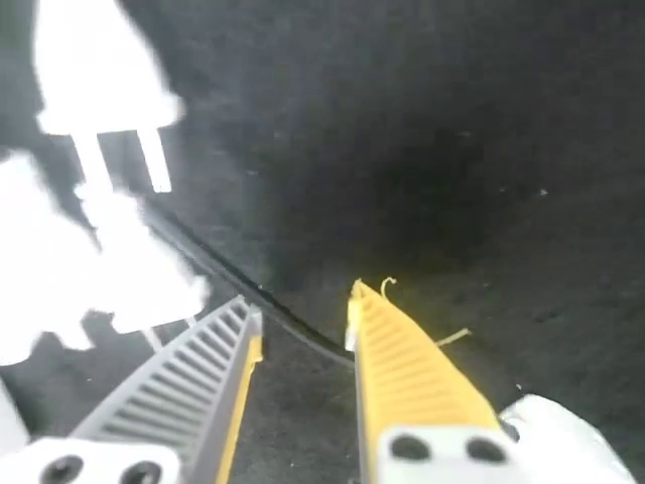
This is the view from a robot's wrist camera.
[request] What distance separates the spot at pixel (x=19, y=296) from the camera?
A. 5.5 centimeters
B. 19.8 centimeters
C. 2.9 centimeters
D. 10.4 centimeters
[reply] D
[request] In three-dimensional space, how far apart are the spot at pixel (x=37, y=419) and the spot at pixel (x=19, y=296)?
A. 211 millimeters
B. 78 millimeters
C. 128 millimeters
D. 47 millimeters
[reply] B
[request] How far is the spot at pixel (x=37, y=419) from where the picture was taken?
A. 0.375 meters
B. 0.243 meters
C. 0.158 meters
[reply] C
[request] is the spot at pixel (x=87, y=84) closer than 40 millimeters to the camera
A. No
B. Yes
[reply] A
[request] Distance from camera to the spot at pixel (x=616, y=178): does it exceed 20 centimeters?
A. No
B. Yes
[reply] A
